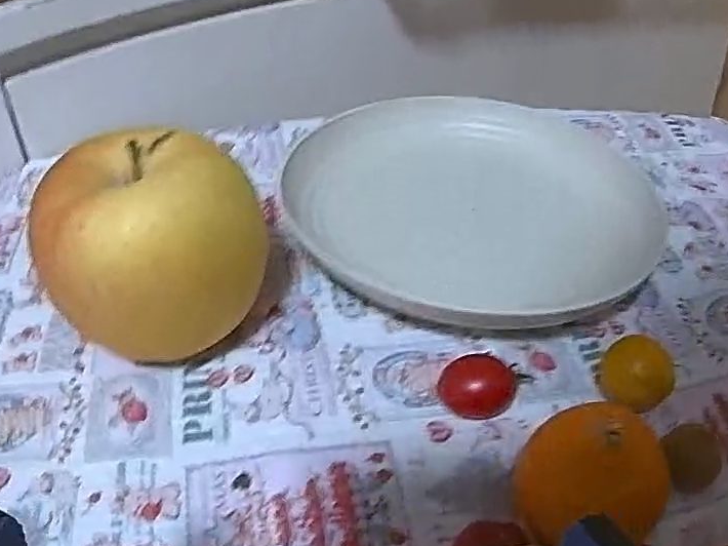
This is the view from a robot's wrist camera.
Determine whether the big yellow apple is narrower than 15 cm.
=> yes
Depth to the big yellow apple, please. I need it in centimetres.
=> 20.1
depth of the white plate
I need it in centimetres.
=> 30.6
